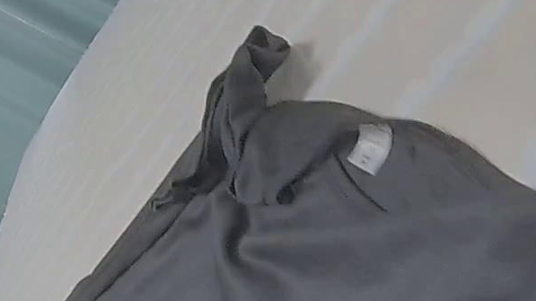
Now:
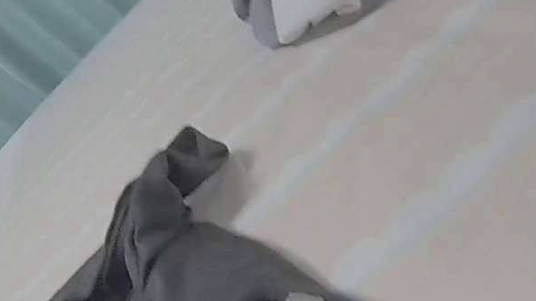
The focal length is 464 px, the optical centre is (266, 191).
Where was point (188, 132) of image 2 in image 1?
[258, 30]
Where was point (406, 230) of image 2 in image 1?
[443, 71]
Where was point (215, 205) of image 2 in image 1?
[285, 88]
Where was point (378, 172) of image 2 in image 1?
[417, 35]
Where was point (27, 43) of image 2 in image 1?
[58, 1]
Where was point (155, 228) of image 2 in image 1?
[245, 108]
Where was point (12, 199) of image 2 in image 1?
[80, 140]
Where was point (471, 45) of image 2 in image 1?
out of view
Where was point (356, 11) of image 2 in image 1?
out of view
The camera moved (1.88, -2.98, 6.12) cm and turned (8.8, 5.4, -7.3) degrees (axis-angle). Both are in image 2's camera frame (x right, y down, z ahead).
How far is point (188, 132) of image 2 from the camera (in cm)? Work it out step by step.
In image 1: (258, 30)
Lens distortion: small
Corrected for the turn = (258, 30) rotated by (-8.8, -5.4, 7.3) degrees = (231, 103)
Shift in x = 231 - 188 = 43 px
Pixels from centre = 231 - 266 = -35 px
Depth = (focal length · move right - pixels from centre · move ahead) / shift = (464 · 1.88 - (-35) · 6.12) / 43 = (872.32 - (-214.2)) / 43 = 1086.52 / 43 = 25.3 cm
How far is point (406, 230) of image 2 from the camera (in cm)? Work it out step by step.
In image 1: (443, 71)
Lens distortion: too large to triangulate
Depth ≈ 17.3 cm
